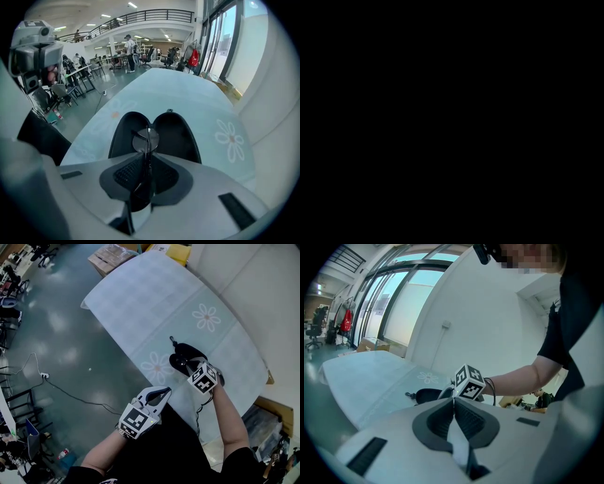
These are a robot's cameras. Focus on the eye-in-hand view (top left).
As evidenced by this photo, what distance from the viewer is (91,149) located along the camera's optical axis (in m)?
0.131

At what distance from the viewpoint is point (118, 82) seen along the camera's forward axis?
6.390ft

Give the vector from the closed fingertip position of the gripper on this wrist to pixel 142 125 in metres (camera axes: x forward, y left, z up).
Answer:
(0.048, 0.007, 0.035)

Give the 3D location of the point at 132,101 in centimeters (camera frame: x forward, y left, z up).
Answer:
(23.9, 5.6, 5.9)

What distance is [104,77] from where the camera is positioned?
237.2 centimetres

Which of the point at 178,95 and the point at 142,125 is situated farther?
the point at 178,95

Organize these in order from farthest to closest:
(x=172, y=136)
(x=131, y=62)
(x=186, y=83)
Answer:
(x=131, y=62) > (x=186, y=83) > (x=172, y=136)

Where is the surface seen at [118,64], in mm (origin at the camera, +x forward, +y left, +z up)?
(2949, 1601, 2722)

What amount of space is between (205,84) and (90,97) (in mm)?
2211

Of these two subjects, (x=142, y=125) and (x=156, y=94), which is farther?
(x=156, y=94)

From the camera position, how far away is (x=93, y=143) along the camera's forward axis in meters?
0.140

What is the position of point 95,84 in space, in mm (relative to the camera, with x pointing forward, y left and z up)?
(1961, 1859, 1152)

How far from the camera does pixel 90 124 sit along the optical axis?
175 millimetres

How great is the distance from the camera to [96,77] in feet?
7.908

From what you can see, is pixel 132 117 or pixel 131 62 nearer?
pixel 132 117

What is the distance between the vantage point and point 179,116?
13.4 cm

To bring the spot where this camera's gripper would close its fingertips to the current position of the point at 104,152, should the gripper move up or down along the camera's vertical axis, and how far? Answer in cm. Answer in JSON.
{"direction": "down", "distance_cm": 2.2}

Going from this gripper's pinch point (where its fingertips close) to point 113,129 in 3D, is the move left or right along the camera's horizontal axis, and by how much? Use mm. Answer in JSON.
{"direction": "left", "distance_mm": 82}

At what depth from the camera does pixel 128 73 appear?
2477 millimetres

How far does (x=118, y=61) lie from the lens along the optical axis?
2758mm

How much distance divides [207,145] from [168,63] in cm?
351.1

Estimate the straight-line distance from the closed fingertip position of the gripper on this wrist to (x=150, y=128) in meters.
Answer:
0.055

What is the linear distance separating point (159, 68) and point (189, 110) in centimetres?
54.4

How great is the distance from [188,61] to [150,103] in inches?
117.05

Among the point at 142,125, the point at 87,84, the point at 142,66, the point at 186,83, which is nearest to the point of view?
the point at 142,125

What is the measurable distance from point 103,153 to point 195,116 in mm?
266
